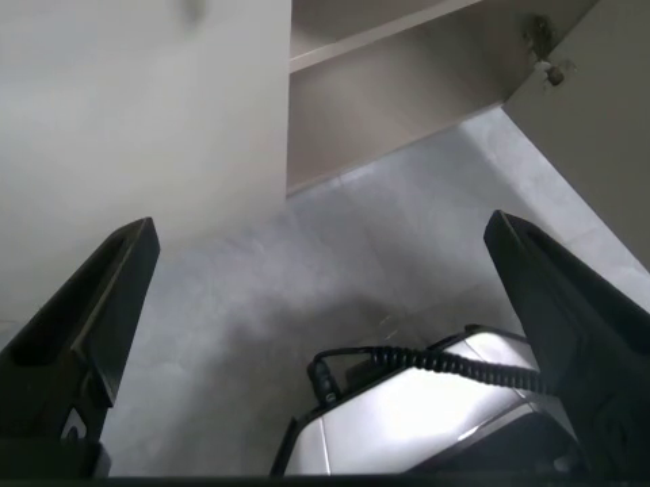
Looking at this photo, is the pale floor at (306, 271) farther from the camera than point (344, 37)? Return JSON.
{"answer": true}
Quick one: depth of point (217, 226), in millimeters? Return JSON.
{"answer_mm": 553}
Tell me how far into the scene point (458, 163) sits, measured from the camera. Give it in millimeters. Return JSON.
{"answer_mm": 770}
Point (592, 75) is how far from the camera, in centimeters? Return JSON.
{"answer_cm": 53.7}
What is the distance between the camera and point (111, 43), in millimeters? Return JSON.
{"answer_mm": 200}
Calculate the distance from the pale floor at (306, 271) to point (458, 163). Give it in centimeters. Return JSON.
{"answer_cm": 31.9}
